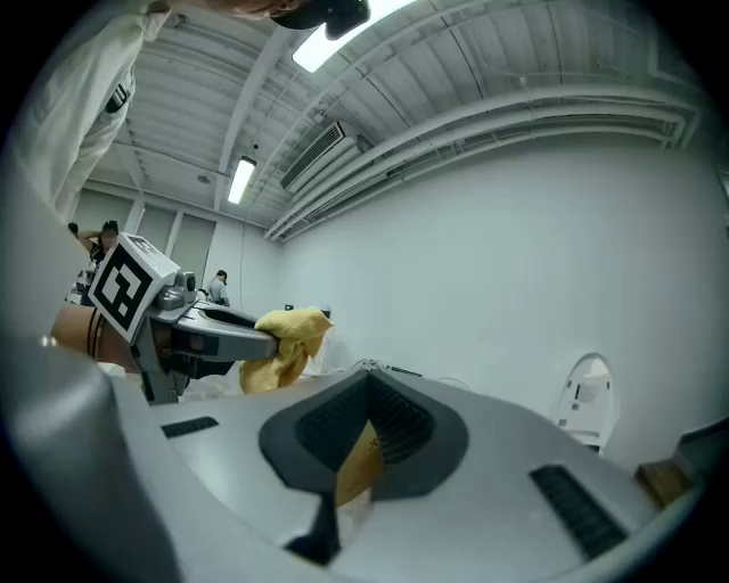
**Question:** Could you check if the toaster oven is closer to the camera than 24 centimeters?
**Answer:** I can't spot any toaster oven.

